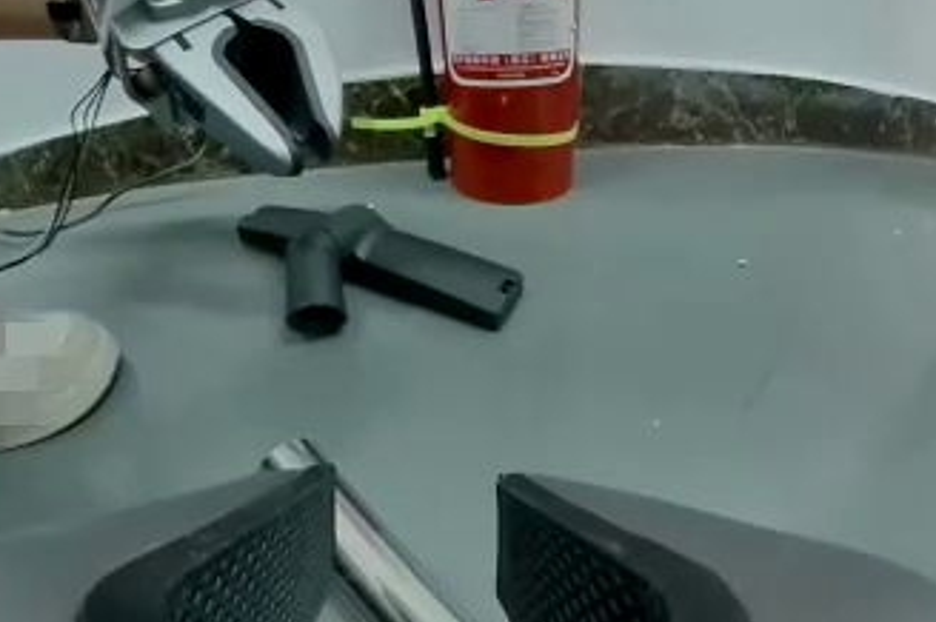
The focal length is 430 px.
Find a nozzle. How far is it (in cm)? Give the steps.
Position in the image: (386, 272)
Endpoints: (283, 271), (515, 271)
Size in the image = 515 - 283 = 232 px
Real size: about 15.8 cm
Distance from the camera = focal length * real size / size in the image = 430 * 15.8 / 232 = 29.3 cm
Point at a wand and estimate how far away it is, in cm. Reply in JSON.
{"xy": [412, 614], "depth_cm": 12.8}
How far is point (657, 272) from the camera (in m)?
0.306
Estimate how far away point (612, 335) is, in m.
0.262
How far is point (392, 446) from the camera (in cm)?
21.3
